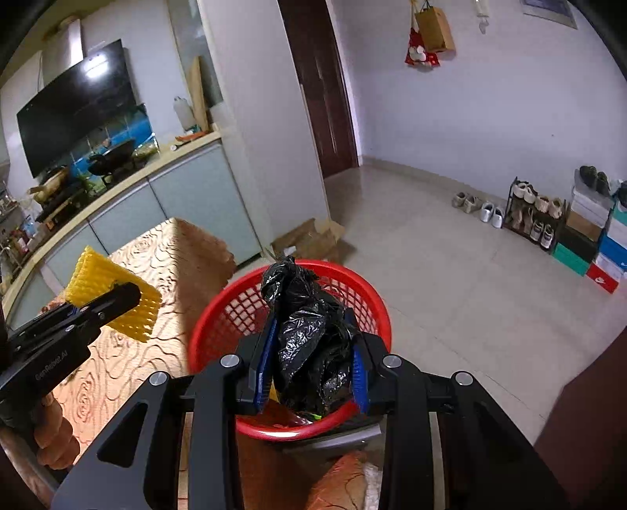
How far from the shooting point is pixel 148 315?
0.152 m

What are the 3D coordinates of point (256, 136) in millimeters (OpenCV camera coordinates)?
(-208, -453, 810)

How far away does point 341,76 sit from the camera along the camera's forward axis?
1.693m

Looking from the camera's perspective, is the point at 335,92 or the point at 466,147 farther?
the point at 335,92

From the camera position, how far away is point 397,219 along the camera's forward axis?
4.745 feet

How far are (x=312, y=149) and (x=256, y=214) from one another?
0.401 meters

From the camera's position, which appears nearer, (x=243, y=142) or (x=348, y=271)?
(x=348, y=271)

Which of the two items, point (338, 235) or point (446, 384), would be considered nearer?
point (446, 384)

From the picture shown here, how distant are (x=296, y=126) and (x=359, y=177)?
1.278 metres

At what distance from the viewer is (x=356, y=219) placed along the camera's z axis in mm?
1537

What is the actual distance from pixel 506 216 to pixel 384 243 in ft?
2.793

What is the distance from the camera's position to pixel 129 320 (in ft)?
0.448

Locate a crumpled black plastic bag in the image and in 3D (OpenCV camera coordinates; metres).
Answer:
[309, 337], at (-0.001, 0.031, 0.092)

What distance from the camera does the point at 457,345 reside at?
0.766 meters

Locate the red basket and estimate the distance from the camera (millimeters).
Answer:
(234, 309), 285 millimeters

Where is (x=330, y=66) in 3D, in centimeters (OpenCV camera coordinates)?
(16.2, -165.1, 161.0)

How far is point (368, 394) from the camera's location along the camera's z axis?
0.064m

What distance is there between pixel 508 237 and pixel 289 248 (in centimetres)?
128.8

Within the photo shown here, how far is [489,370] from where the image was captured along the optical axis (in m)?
0.640

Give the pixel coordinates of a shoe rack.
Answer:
(537, 216)
